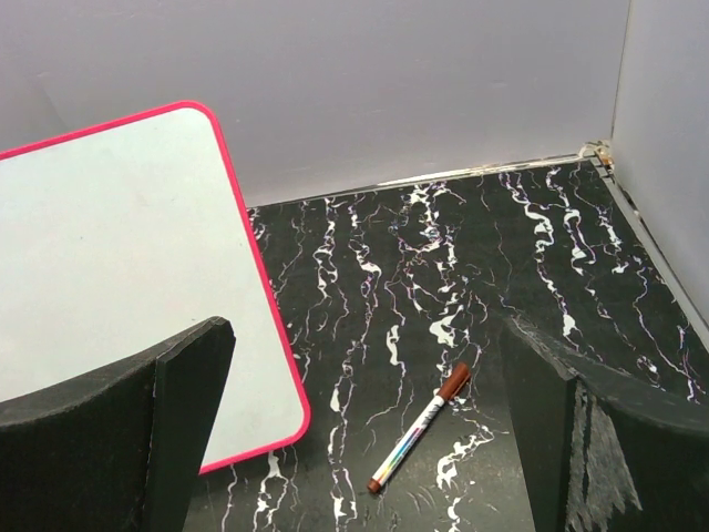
- What's the spacing between the jaw tips and the marker seen at x=460, y=376? Tell me briefly.
- 31.6 cm in a straight line.
